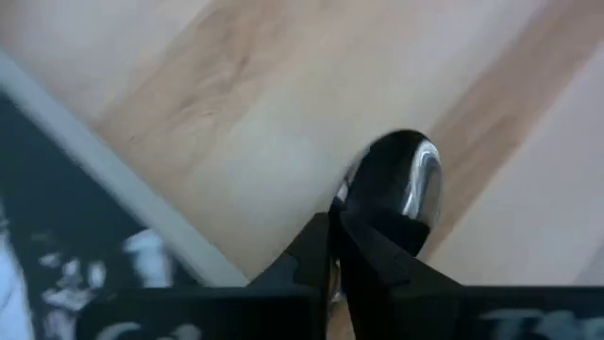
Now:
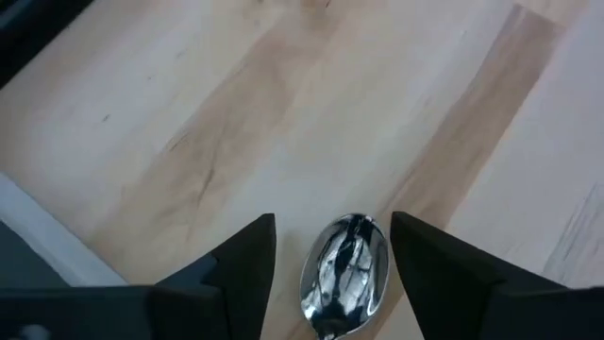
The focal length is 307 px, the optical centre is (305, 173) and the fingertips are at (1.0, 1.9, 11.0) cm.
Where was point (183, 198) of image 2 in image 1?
[208, 87]
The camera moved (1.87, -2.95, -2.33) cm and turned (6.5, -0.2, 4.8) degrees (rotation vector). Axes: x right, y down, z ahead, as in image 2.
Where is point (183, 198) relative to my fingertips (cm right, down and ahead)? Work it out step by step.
Same point in image 1: (208, 87)
Lens distortion: small
Corrected for the turn = (208, 87) rotated by (-6.5, 0.2, -4.8) degrees = (206, 132)
Disparity in y = 132 - 198 = -66 px
Pixels from centre = 132 - 173 = -41 px
Depth = (focal length * move down - pixels from centre * move ahead) / disparity = (307 * (-2.95) - (-41) * (-2.33)) / (-66) = (-905.65 - 95.53) / (-66) = -1001.18 / (-66) = 15.2 cm
Right of the camera = (x - centre x) * depth / focal length = (183 - 305) * 15.2 / 307 = -6.0 cm
Down from the camera = (y - centre y) * depth / focal length = (198 - 173) * 15.2 / 307 = 1.2 cm
Offset = (right, down, depth) - fingertips = (-6.0, 1.2, 15.2) - (1.0, 1.9, 11.0) = (-7.0, -0.7, 4.2) cm
Between the fingers? no
